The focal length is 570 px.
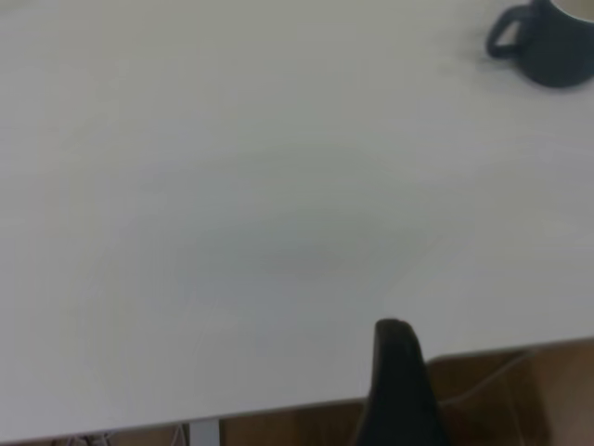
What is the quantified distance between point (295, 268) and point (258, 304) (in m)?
0.045

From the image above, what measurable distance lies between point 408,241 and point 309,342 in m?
0.127

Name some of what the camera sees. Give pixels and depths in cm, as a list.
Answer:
- grey cup [550, 43]: 51.9 cm

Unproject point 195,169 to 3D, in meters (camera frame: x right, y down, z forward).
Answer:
(-0.103, -0.058, 0.544)

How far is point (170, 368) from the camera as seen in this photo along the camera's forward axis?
18.45 inches

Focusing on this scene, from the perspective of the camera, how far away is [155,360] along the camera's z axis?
0.472m

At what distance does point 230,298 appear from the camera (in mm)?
491

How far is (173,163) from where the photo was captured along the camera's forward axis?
1.797ft

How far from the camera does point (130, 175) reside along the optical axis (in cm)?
54.3

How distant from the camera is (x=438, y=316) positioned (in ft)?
1.572

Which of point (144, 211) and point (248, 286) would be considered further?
point (144, 211)

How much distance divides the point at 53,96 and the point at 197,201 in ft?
0.645

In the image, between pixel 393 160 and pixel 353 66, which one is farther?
pixel 353 66

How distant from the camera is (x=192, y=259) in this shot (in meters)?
0.507

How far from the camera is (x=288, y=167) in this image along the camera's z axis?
0.542 m

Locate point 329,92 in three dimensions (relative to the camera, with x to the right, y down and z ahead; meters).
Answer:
(0.026, -0.139, 0.575)

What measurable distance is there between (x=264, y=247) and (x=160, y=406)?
157mm

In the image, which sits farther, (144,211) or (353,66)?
(353,66)
